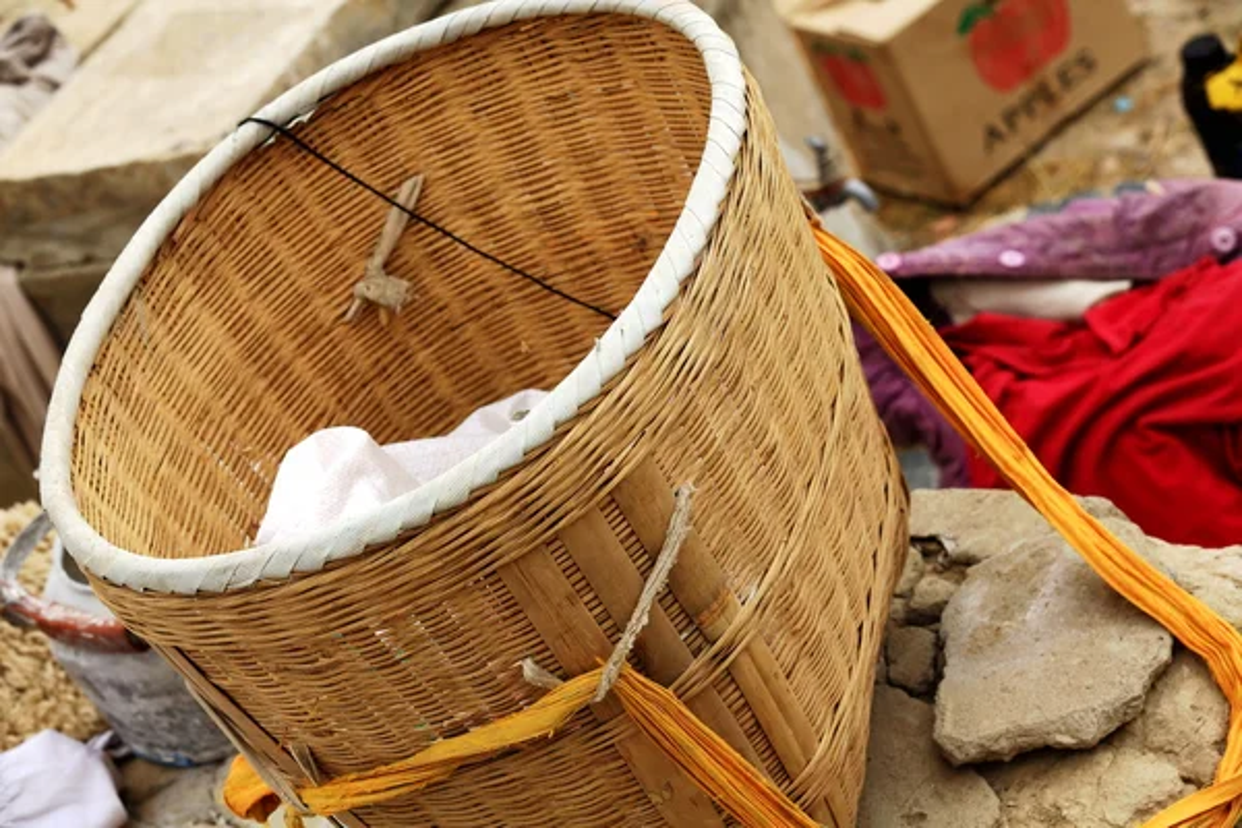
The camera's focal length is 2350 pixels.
the gray rock near (1042, 659) → the white cloth inside basket near (371, 468) length (meters)	0.5
